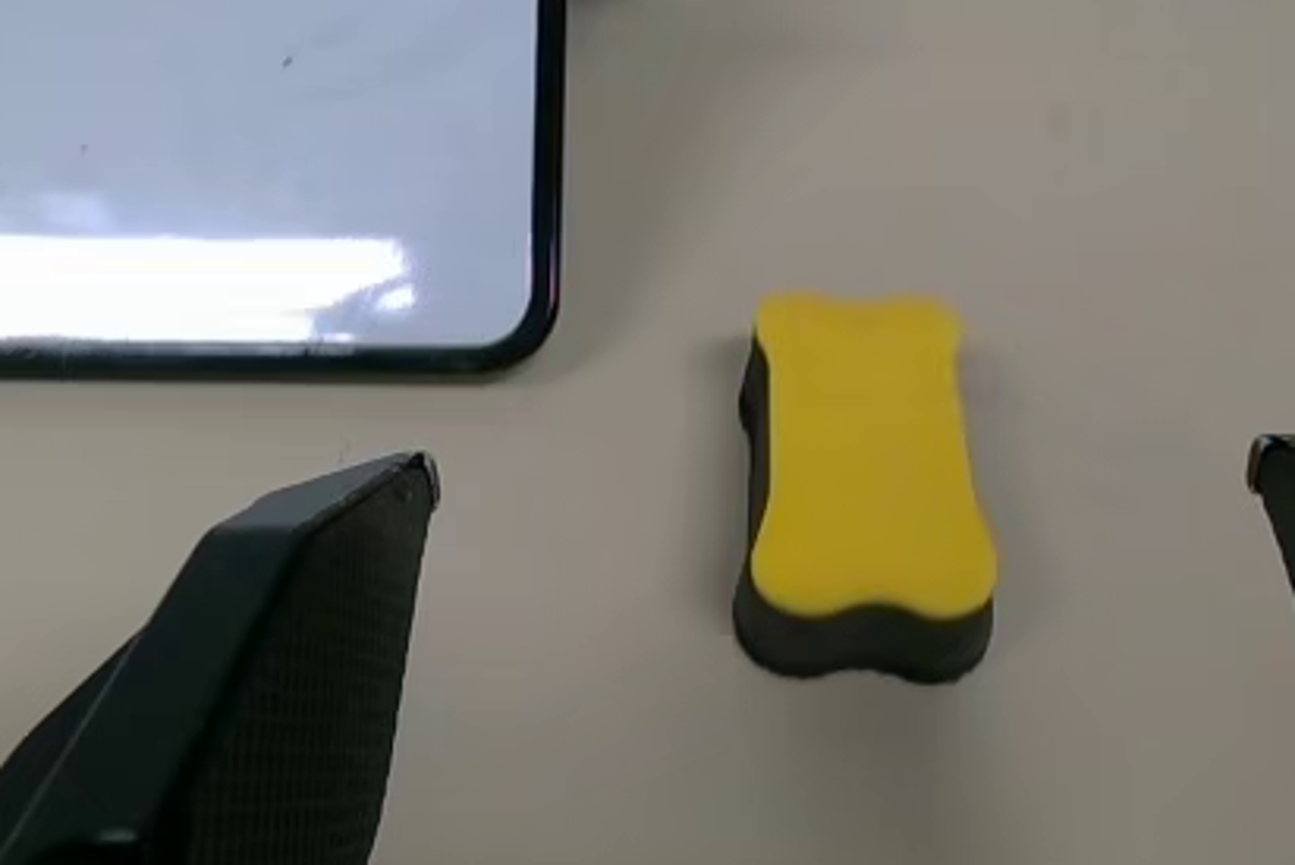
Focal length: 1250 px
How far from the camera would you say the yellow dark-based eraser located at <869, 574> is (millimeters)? Around 180 millimeters.
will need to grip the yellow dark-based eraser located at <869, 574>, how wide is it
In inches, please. Best guess: 1.3 inches.
